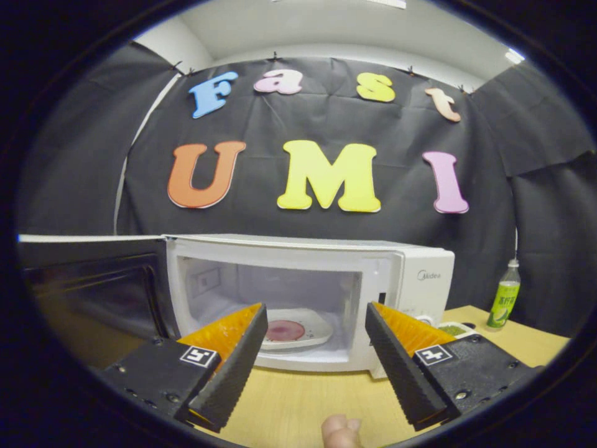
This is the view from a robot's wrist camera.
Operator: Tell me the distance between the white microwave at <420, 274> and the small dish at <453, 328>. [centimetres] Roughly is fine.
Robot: 36 cm
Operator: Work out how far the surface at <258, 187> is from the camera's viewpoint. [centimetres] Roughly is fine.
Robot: 66 cm
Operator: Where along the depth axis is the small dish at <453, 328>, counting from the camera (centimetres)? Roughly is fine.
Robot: 32 cm
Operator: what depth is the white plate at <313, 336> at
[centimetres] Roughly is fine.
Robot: 30 cm
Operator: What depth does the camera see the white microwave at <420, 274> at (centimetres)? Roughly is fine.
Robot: 20 cm
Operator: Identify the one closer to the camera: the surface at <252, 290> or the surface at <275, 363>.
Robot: The surface at <275, 363>
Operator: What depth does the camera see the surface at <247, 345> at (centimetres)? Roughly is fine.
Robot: 9 cm
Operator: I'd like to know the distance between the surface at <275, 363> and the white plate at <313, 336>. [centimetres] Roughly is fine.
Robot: 9 cm
